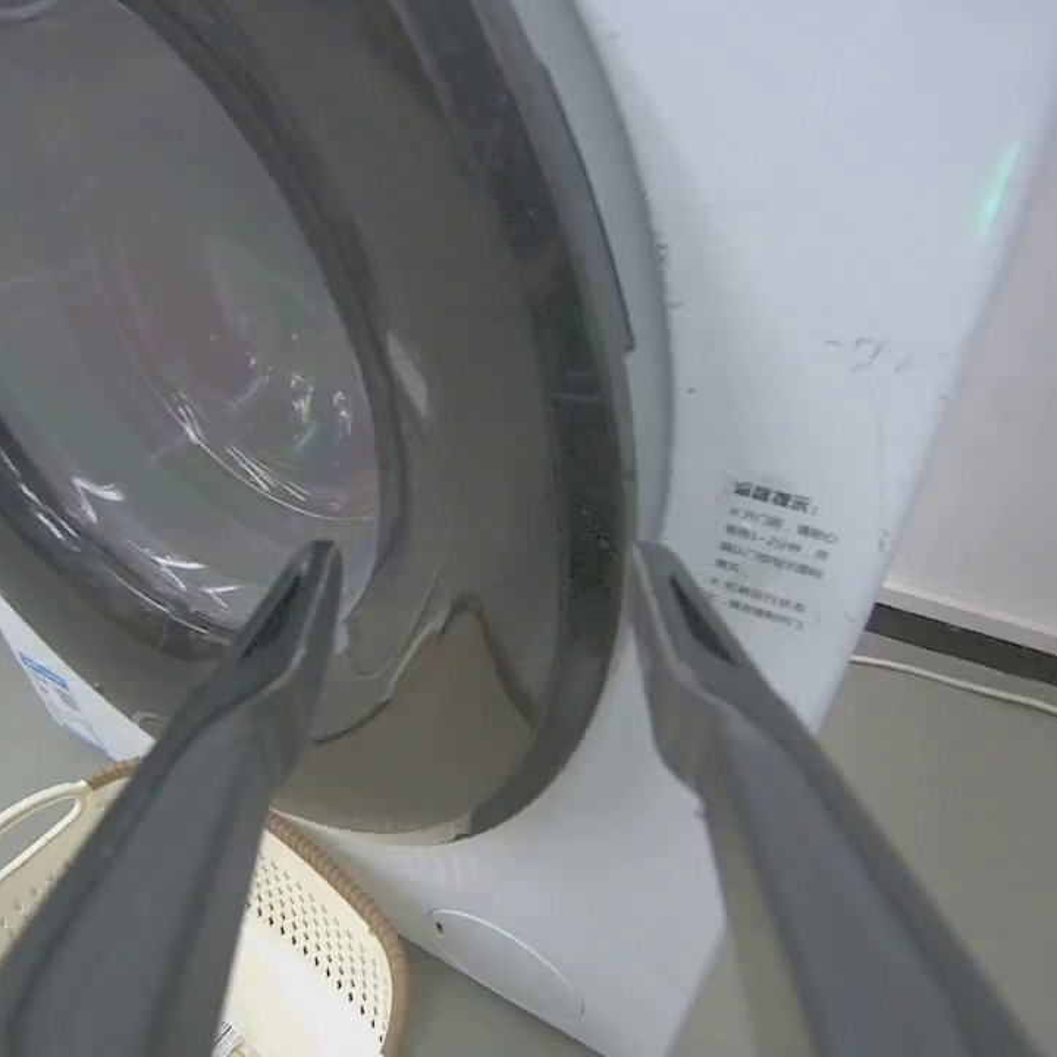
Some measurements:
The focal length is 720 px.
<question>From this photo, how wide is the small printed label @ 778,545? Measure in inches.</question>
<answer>1.2 in</answer>
